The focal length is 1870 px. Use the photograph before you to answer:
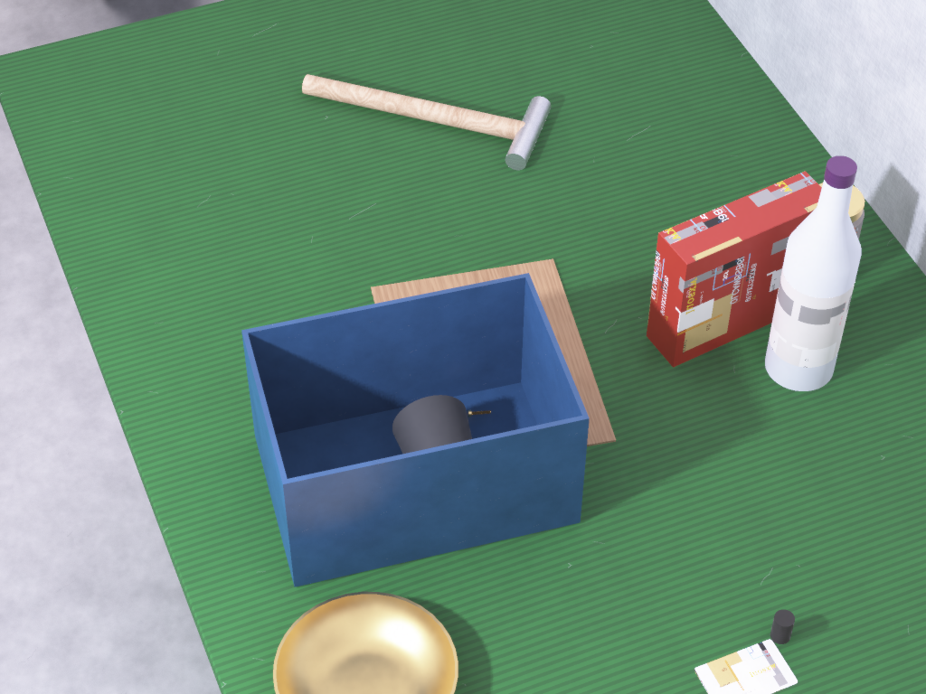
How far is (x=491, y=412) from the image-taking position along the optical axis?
2013 mm

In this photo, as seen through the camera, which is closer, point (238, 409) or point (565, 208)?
point (238, 409)

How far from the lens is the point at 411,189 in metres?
2.249

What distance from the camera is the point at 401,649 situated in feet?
5.956

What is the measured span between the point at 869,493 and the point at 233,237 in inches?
31.03

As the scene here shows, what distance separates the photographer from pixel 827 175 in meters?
1.842

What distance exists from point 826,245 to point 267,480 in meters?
0.624

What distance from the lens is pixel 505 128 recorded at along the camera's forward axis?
7.516ft

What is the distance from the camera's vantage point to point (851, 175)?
183.3cm

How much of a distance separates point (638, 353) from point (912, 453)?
1.035 feet

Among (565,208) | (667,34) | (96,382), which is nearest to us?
(565,208)

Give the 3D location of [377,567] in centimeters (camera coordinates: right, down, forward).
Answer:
(-8.6, 22.3, 188.1)

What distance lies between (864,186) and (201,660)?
1096mm

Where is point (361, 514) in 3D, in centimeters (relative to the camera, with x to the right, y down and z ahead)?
(-9.8, 16.2, 180.7)

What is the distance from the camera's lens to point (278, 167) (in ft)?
7.458

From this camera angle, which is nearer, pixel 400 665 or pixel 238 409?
pixel 400 665

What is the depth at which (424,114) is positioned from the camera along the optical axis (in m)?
2.313
